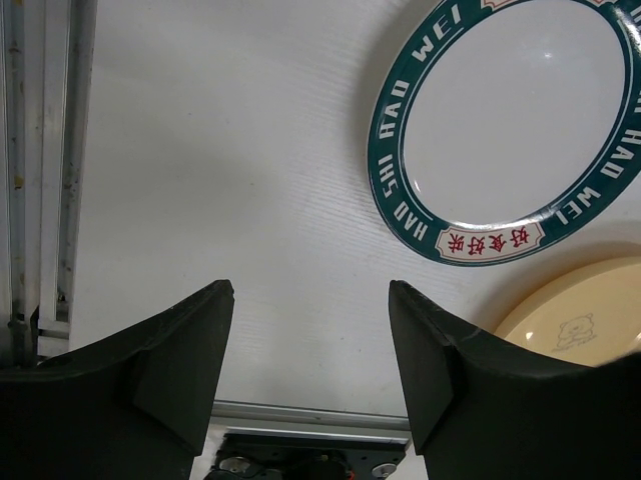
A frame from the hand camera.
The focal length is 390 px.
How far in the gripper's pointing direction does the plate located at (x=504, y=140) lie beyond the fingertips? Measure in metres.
0.111 m
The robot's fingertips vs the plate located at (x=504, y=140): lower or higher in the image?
Lower
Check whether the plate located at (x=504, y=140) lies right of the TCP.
Yep
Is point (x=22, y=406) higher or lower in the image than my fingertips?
Lower
